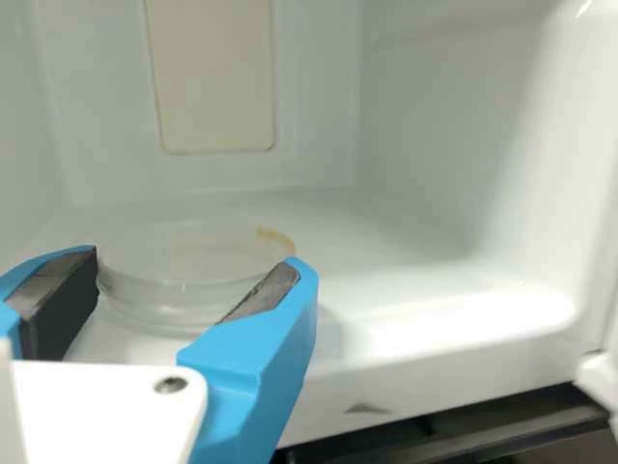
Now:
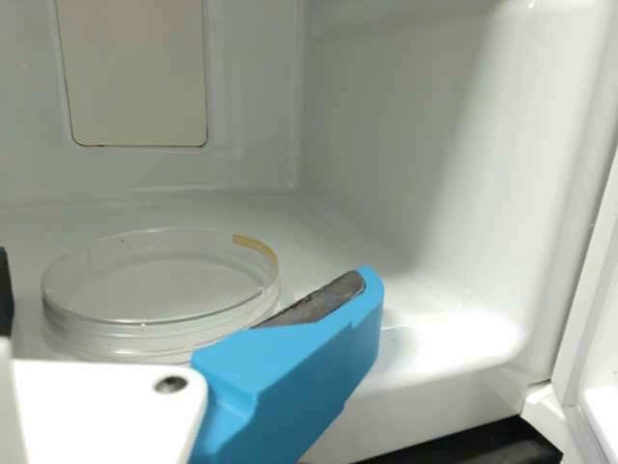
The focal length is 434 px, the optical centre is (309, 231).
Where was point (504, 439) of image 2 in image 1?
[560, 403]
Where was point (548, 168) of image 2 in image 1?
[600, 156]
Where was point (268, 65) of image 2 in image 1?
[330, 72]
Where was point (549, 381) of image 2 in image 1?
[602, 351]
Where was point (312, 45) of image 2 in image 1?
[370, 53]
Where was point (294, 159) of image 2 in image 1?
[352, 159]
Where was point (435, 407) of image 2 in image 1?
[496, 369]
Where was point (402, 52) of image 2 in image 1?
[460, 57]
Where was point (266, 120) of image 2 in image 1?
[327, 123]
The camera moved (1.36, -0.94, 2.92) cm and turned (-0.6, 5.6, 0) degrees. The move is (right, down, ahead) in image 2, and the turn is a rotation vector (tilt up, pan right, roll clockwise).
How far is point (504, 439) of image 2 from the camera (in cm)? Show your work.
In image 1: (560, 403)
Lens distortion: small
With the camera's turn undone = (560, 403) rotated by (0.6, -5.6, 0) degrees = (505, 389)
Parallax in y = 389 - 439 = -50 px
Pixels from centre = 389 - 231 = 158 px
Depth = (focal length * move down - pixels from centre * move ahead) / parallax = (434 * (-0.94) - 158 * 2.92) / (-50) = (-407.96 - 461.36) / (-50) = -869.32 / (-50) = 17.4 cm
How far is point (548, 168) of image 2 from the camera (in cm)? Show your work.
In image 1: (600, 156)
Lens distortion: small
With the camera's turn undone = (600, 156) rotated by (0.6, -5.6, 0) degrees = (543, 156)
Parallax in y = 156 - 168 = -12 px
Pixels from centre = 156 - 231 = -75 px
Depth = (focal length * move down - pixels from centre * move ahead) / parallax = (434 * (-0.94) - (-75) * 2.92) / (-12) = (-407.96 - (-219)) / (-12) = -188.96 / (-12) = 15.7 cm
